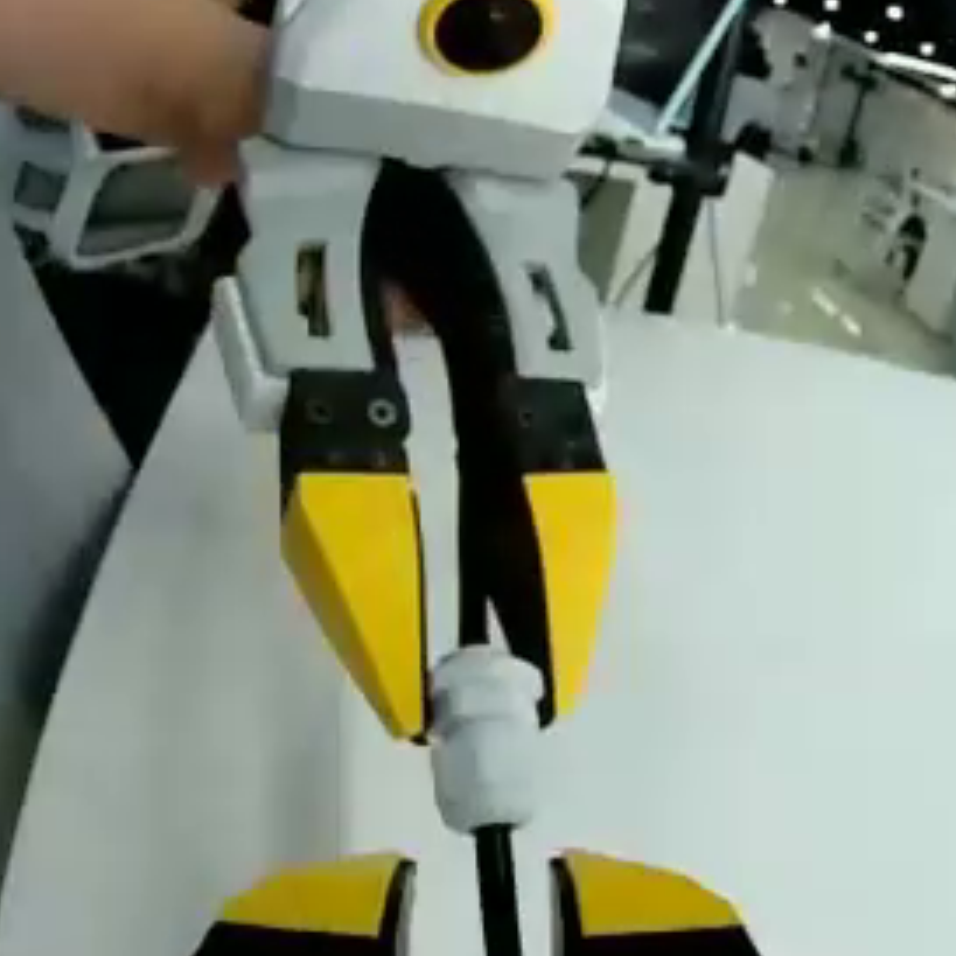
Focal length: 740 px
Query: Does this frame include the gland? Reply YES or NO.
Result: YES
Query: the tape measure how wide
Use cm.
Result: tape measure not found
